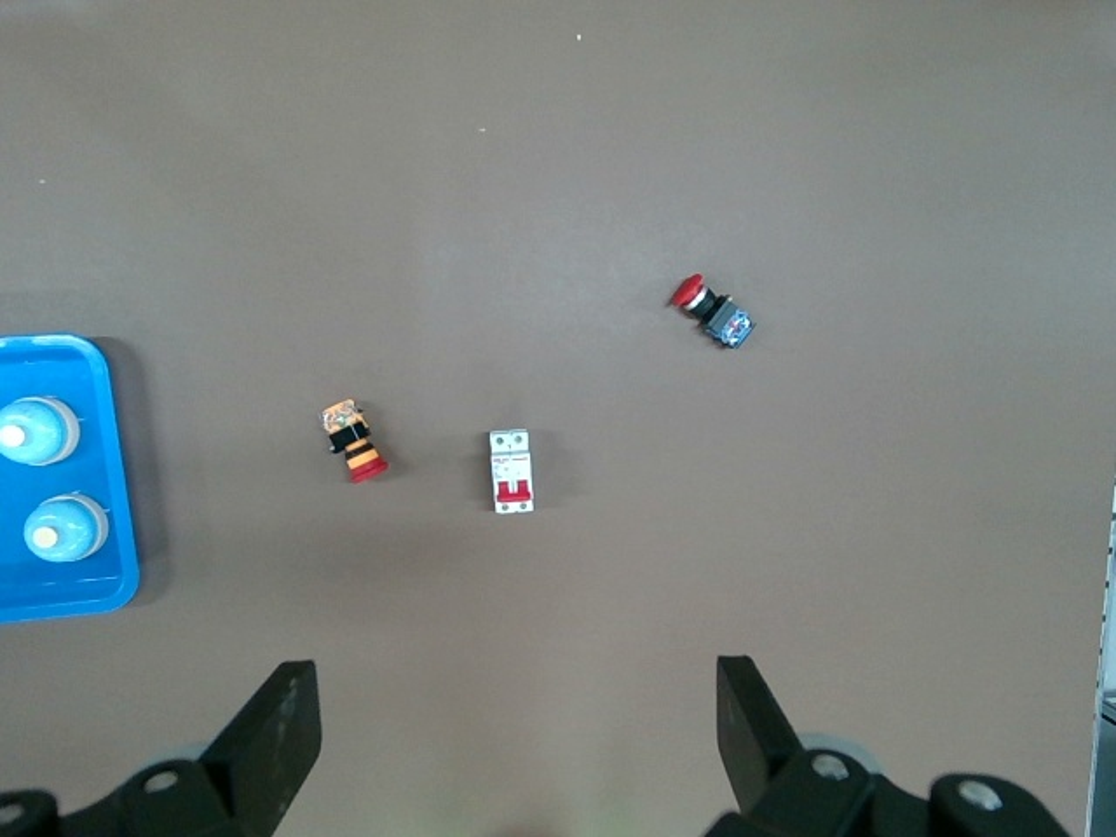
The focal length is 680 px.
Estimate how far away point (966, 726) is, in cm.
76.3
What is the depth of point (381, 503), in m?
0.676
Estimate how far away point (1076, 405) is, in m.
0.729
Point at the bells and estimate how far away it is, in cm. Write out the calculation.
Pixel: (40, 433)
Endpoints: (39, 398), (39, 464)
Size in the image = 464 − 398 = 66 px
True size ≈ 6.0 cm
Distance = focal length × true size ÷ size in the image = 680 × 6.0 ÷ 66 = 61.8 cm
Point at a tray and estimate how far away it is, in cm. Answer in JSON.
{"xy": [107, 506], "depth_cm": 64.9}
